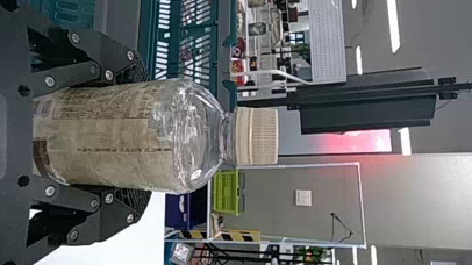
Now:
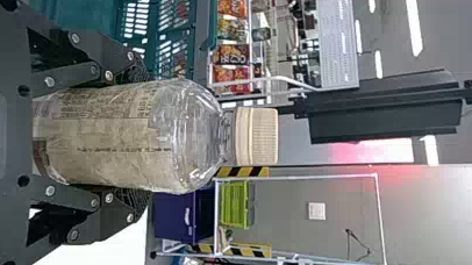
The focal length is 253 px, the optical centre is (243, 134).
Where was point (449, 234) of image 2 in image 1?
[420, 216]
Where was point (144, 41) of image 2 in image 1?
[167, 35]
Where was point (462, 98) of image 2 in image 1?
[436, 94]
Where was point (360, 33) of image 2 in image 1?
[344, 28]
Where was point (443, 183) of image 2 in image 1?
[417, 170]
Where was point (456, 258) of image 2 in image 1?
[425, 237]
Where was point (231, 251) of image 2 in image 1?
[222, 237]
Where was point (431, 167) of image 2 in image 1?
[406, 157]
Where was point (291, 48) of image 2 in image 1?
[275, 40]
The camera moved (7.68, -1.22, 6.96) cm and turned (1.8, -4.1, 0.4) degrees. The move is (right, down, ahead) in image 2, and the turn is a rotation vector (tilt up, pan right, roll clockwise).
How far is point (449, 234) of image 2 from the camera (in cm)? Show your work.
Match in image 1: (420, 216)
Lens distortion: small
Corrected for the turn = (420, 216) rotated by (-1.8, 4.1, -0.4) degrees = (451, 228)
Disparity in y = 228 - 234 = -6 px, too small to triangulate
Depth ≈ 168.9 cm
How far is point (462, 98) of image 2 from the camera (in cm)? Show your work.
Match in image 1: (436, 94)
Lens distortion: small
Corrected for the turn = (436, 94) rotated by (-1.8, 4.1, -0.4) degrees = (465, 98)
Disparity in x = 465 - 462 = 3 px, too small to triangulate
Depth ≈ 114.8 cm
